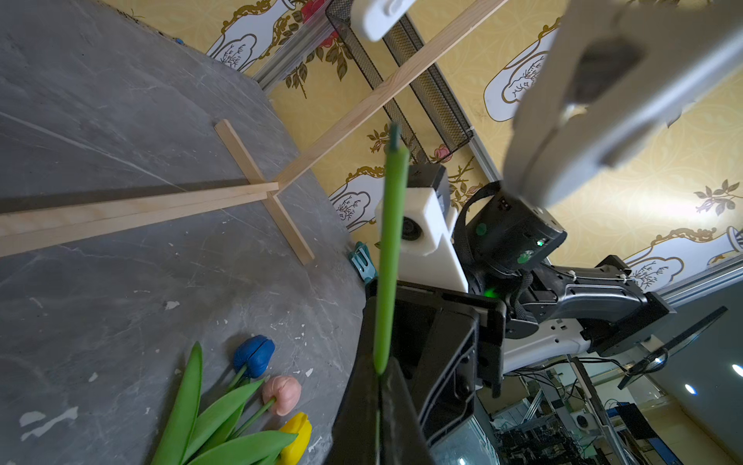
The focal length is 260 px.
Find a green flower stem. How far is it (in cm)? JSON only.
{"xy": [267, 405], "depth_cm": 27.5}
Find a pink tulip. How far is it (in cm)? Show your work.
Location: (282, 388)
Edges: (269, 379), (294, 407)
Size in pixels = sqrt((294 - 269)^2 + (407 - 379)^2) = 38 px
Real size ≈ 4.1 cm
Distance from the camera = focal length * real size / size in pixels = 260 * 4.1 / 38 = 28.1 cm
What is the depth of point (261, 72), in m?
0.722
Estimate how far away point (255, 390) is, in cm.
26.0
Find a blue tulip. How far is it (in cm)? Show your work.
Location: (254, 352)
Edges: (238, 347), (268, 362)
Size in pixels = sqrt((268 - 238)^2 + (362 - 347)^2) = 34 px
Real size ≈ 3.5 cm
Distance from the camera = focal length * real size / size in pixels = 260 * 3.5 / 34 = 26.8 cm
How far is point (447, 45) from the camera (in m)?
0.353
